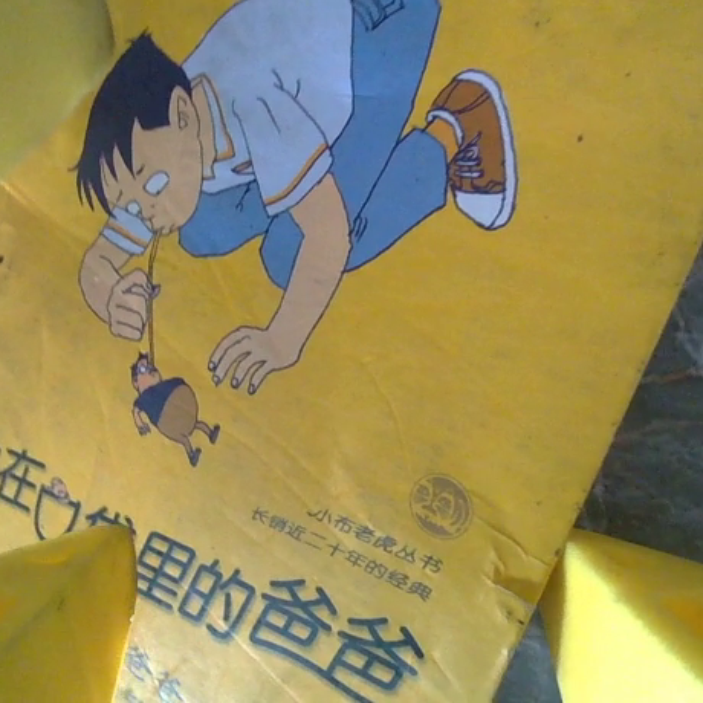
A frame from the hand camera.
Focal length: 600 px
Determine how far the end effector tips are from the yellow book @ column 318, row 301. 41 mm
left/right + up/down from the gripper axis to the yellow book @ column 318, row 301 left 3 mm and up 33 mm
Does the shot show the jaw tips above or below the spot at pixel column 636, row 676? above
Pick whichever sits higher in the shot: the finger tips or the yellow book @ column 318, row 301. the yellow book @ column 318, row 301
